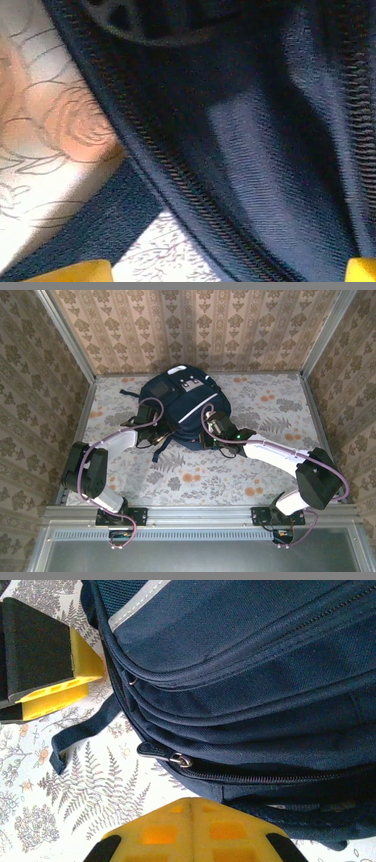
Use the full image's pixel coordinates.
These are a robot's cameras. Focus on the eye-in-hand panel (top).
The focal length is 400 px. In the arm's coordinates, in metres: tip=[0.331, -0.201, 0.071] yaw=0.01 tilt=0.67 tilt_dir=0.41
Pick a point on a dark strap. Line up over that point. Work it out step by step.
Dark strap: at (89, 234)
Where the gripper would land: (146, 211)
Gap right in the picture ≈ -0.017 m
Gap up in the picture ≈ -0.005 m
Picture right, in the arm's axes = (cos(yaw), sin(yaw)) = (cos(0.01), sin(0.01)) = (1.000, 0.010)
Picture up, in the arm's axes = (-sin(yaw), cos(yaw)) = (-0.010, 1.000)
Move = gap right · picture right + gap up · picture up = -0.017 · (1.000, 0.010) + (-0.005) · (-0.010, 1.000) = (-0.017, -0.005) m
Target = tip + move = (0.331, -0.201) + (-0.017, -0.005) = (0.314, -0.206) m
Distance to move = √((-0.017)² + (-0.005)²) = 0.018 m
Lined up before the move (within 0.02 m)? 0.018 < 0.02, so yes
